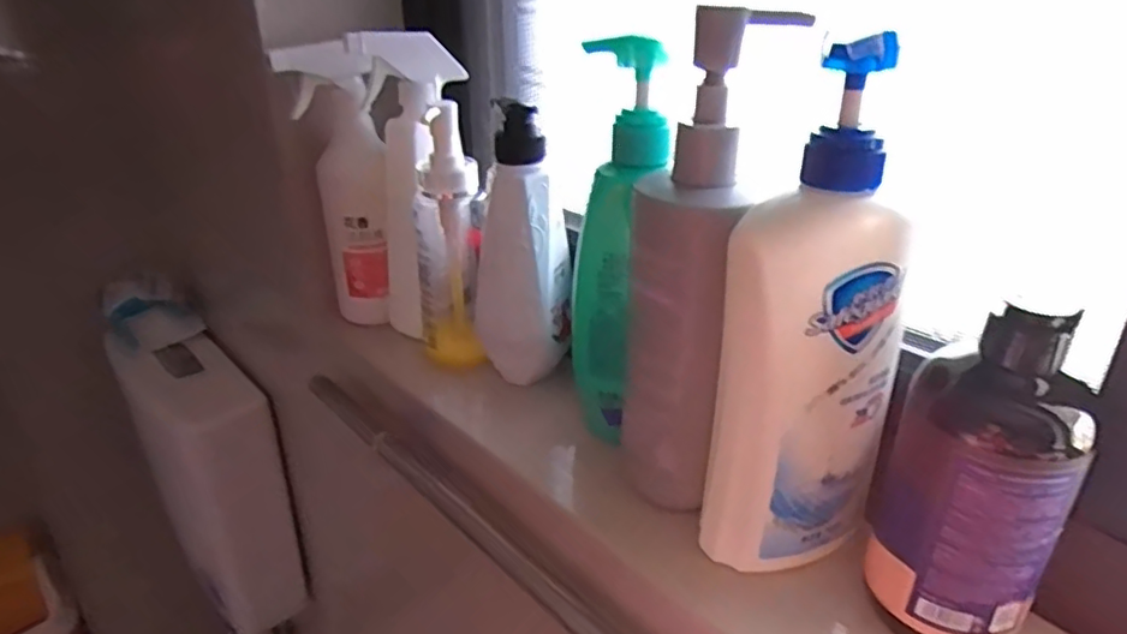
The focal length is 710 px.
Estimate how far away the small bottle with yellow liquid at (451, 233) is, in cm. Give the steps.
Endpoints: (442, 100), (454, 368)
Actual size ≈ 20.8 cm
Apparent size = √((454 − 442)² + (368 − 100)²) = 268 px
Distance = focal length × actual size / apparent size = 710 × 20.8 / 268 = 55.1 cm
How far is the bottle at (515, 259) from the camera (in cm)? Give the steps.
Endpoints: (528, 104), (519, 386)
Actual size ≈ 20.3 cm
Apparent size = √((528 − 519)² + (386 − 104)²) = 282 px
Distance = focal length × actual size / apparent size = 710 × 20.3 / 282 = 51.1 cm
